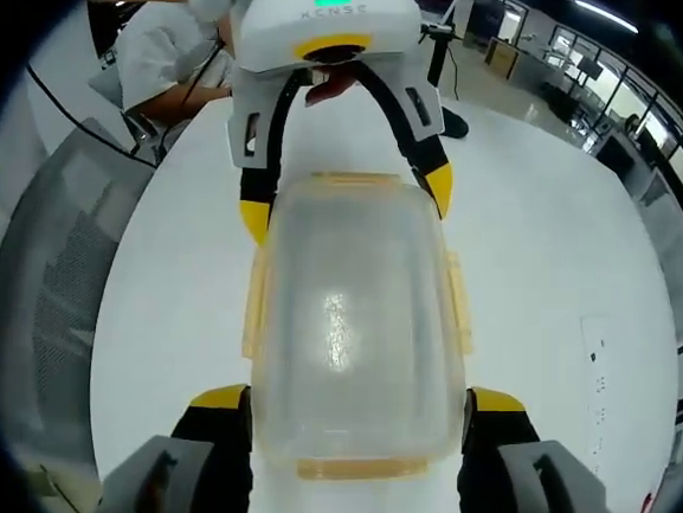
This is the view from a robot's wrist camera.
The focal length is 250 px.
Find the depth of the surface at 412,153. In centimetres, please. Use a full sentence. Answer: The surface at 412,153 sits 14.0 cm from the camera.
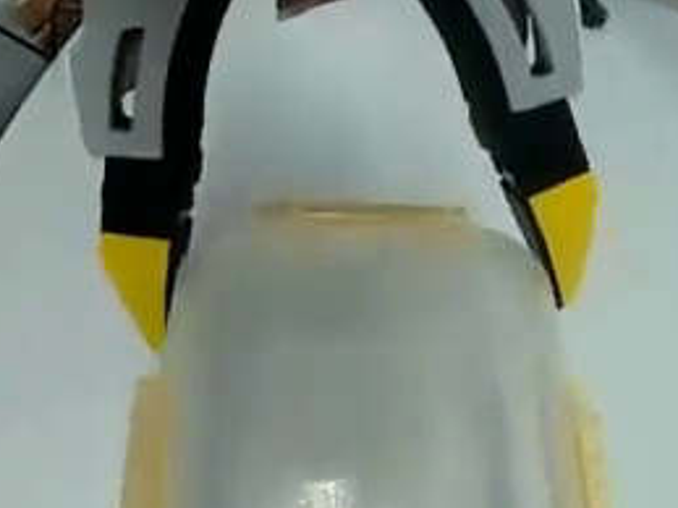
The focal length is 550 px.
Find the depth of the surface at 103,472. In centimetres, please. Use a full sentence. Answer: The surface at 103,472 sits 18.6 cm from the camera.
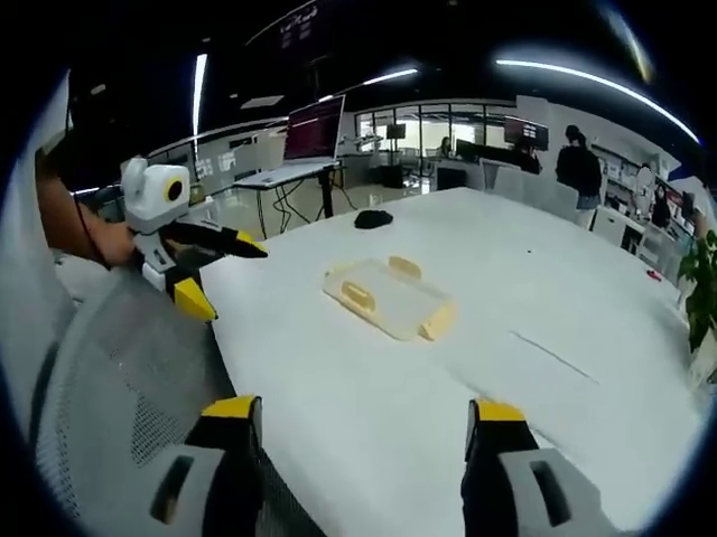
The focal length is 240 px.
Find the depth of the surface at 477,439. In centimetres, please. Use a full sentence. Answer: The surface at 477,439 sits 6.7 cm from the camera.
